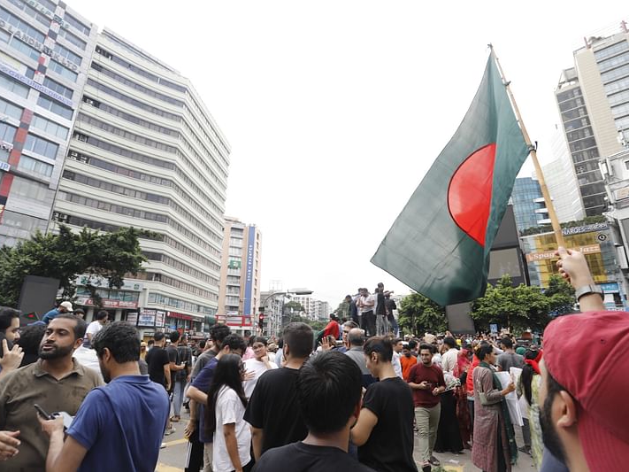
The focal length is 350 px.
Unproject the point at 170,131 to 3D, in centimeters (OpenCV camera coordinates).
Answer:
(-1979, -1433, 4794)

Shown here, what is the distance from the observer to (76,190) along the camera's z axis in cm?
3934

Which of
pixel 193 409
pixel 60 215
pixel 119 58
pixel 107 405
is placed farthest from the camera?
pixel 119 58

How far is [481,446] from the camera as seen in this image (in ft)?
15.6

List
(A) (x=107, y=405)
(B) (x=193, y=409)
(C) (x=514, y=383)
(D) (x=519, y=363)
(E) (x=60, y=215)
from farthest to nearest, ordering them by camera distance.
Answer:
(E) (x=60, y=215) > (D) (x=519, y=363) > (C) (x=514, y=383) > (B) (x=193, y=409) > (A) (x=107, y=405)

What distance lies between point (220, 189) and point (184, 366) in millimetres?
56272

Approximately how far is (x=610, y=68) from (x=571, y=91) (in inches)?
280

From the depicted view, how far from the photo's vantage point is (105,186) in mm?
41544

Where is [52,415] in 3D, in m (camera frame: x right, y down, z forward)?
(-1.62, 1.11, 2.17)

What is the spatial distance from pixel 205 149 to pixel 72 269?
122ft

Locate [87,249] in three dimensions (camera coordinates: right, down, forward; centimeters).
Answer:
(-1530, 89, 2355)

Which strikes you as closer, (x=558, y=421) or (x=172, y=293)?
(x=558, y=421)

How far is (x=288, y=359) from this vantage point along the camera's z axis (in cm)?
309

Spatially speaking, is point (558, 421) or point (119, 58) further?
point (119, 58)

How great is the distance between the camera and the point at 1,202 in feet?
110

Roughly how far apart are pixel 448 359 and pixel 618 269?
50.9 m

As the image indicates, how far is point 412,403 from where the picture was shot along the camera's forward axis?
112 inches

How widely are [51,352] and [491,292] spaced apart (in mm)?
38944

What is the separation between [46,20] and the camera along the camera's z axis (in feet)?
132

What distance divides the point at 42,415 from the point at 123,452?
52 cm

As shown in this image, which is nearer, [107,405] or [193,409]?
[107,405]

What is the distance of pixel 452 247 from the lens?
4.39 meters

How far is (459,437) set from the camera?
21.8ft
